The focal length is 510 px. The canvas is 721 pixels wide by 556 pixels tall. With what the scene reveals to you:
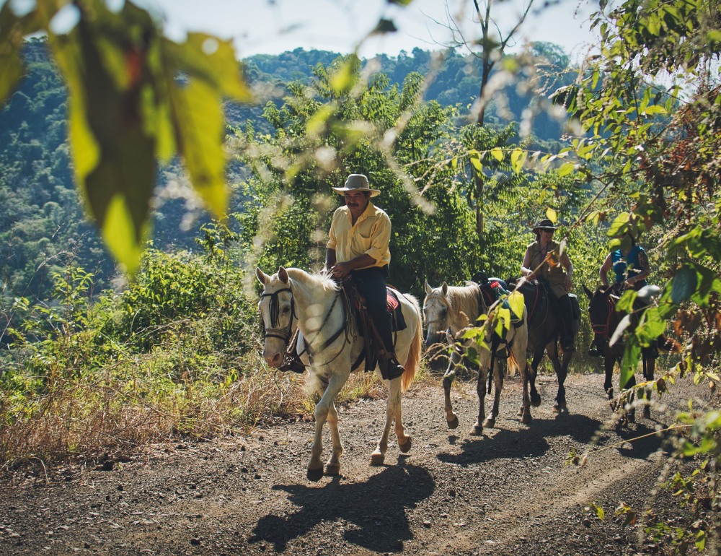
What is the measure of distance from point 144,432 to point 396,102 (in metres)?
9.88

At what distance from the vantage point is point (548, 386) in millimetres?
9141

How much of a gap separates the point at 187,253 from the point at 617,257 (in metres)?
9.22

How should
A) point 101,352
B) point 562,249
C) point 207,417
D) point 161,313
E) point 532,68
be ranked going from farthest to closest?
point 161,313, point 101,352, point 207,417, point 562,249, point 532,68

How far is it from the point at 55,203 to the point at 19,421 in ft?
12.4

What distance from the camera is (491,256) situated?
12.2 meters

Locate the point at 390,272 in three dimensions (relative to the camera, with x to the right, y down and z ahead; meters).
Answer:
(0.69, -0.12, 11.80)

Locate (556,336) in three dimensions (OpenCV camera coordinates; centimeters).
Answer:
(292, 87, 764)

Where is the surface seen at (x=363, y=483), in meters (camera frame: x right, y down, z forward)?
(0.03, 1.73, 4.30)

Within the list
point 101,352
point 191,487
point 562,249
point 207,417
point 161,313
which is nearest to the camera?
point 562,249

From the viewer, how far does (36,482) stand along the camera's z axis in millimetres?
4090

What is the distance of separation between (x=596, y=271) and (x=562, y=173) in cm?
1519

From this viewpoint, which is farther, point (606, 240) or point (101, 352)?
point (606, 240)

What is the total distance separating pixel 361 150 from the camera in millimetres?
11281

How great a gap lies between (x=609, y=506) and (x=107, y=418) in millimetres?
4491

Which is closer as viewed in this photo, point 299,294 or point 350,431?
point 299,294

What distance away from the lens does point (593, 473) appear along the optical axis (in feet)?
14.8

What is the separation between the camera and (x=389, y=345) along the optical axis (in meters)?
4.64

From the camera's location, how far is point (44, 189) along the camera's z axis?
1641 mm

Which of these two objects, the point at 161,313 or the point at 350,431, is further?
the point at 161,313

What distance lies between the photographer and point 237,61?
40 cm

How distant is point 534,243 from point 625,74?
5403mm

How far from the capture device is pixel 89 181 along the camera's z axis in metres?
0.34
